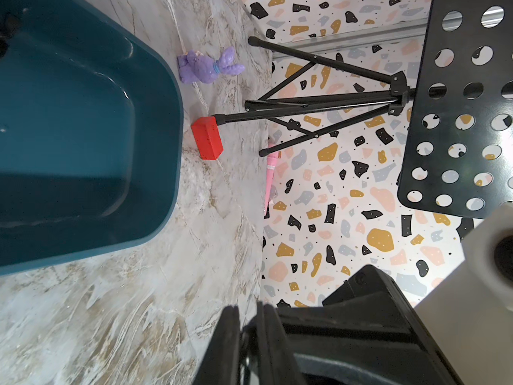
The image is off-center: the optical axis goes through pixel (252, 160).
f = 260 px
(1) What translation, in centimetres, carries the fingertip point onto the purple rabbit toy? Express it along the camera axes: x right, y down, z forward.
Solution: (-6.6, -17.9, 24.0)
